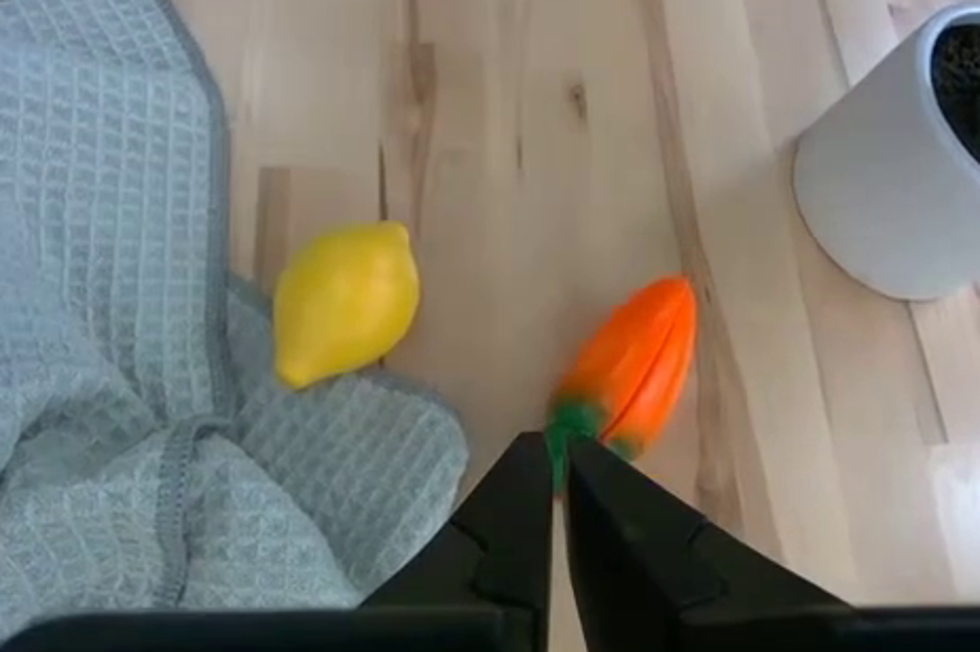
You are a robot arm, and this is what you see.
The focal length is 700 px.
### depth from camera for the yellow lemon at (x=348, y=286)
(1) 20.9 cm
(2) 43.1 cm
(1)

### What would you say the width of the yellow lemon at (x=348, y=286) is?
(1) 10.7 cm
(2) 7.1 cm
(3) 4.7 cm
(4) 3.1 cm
(3)

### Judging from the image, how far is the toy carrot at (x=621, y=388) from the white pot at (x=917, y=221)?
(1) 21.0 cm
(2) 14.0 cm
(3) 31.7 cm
(2)

